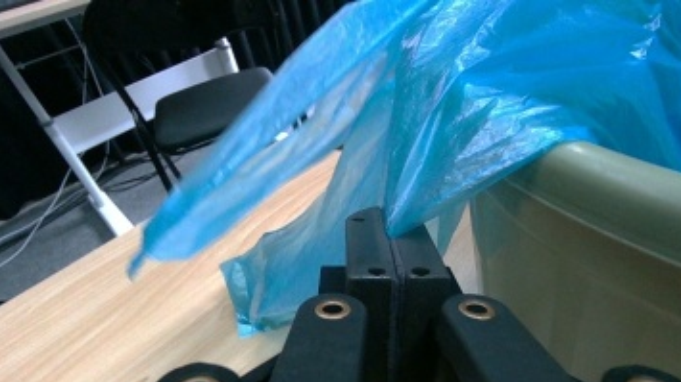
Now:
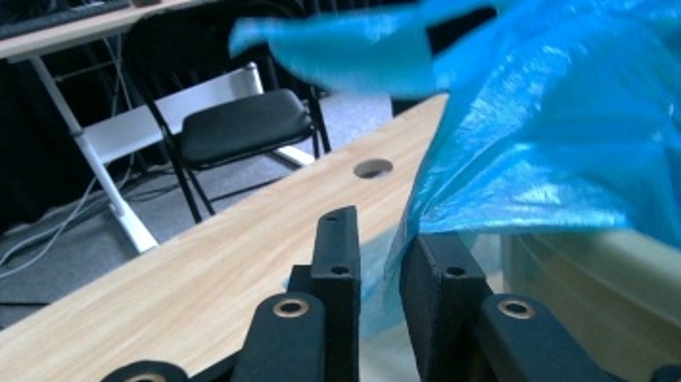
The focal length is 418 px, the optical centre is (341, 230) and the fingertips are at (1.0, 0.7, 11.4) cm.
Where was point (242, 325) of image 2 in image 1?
[213, 308]
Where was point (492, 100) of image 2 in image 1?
[442, 33]
